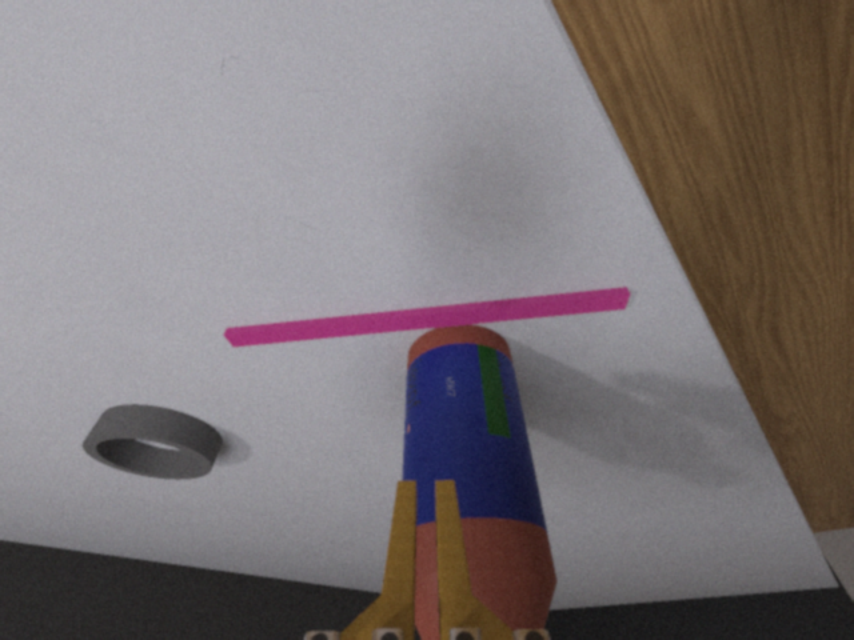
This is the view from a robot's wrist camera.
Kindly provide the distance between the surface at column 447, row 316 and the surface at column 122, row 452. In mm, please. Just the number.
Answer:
321
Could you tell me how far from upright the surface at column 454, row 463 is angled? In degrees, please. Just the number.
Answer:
0
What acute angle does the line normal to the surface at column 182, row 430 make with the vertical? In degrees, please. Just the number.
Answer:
90
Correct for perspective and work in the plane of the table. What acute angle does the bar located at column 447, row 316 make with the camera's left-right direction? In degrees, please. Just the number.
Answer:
8
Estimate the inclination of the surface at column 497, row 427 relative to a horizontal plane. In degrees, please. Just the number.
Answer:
90
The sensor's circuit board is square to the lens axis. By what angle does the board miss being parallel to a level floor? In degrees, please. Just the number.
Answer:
47
